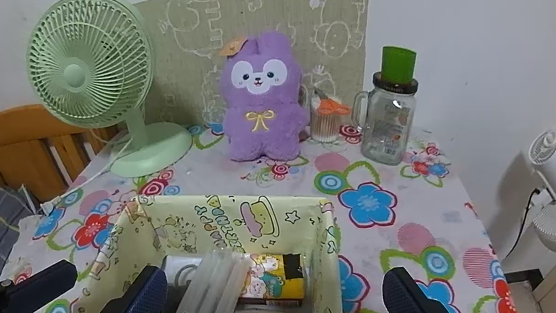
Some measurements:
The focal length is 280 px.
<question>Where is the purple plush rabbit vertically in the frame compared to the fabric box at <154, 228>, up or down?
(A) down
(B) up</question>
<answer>B</answer>
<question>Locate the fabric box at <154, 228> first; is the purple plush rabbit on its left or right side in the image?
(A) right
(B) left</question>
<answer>A</answer>
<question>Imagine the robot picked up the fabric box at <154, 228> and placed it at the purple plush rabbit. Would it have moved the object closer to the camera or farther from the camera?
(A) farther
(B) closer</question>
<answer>A</answer>
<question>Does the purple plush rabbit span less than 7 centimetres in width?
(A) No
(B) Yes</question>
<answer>A</answer>
